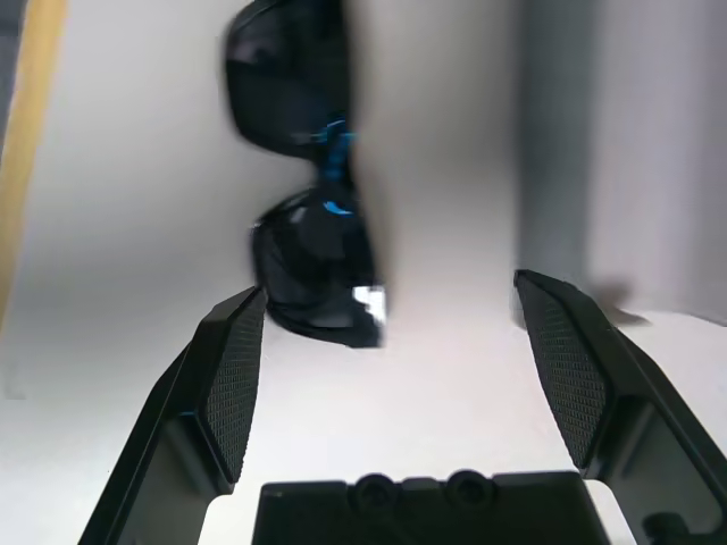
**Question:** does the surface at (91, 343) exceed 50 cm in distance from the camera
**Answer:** No

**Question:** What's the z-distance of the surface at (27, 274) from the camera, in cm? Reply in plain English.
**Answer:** Close to 18.2 cm.

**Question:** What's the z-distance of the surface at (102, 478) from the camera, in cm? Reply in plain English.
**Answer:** Depth: 19.8 cm.

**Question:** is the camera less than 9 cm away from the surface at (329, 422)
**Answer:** No

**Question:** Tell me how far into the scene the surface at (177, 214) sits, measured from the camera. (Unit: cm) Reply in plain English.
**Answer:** The surface at (177, 214) sits about 18.8 cm away.

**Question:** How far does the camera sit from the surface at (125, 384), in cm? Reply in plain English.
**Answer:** 19.4 cm, roughly.

